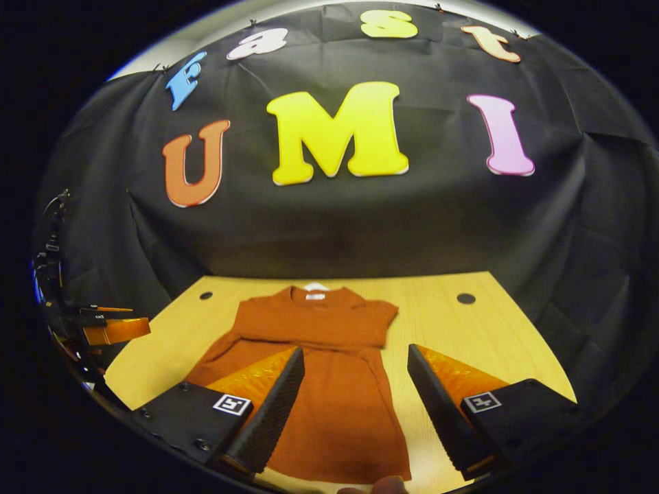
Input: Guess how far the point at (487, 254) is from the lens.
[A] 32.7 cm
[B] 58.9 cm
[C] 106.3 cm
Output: [B]
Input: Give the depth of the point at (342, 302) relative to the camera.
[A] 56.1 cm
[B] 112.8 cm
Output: [A]
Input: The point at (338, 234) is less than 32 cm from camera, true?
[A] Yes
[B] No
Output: [B]
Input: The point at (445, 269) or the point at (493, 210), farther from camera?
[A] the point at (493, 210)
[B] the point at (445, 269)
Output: [B]
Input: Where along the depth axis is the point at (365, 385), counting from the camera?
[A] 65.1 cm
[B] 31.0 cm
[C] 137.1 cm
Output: [B]
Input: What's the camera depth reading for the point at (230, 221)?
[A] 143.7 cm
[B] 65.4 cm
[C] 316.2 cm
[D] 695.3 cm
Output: [B]
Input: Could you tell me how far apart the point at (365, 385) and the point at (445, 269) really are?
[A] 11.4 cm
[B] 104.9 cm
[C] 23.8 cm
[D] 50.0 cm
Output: [D]
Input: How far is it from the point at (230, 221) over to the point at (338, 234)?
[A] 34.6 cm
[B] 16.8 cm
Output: [A]
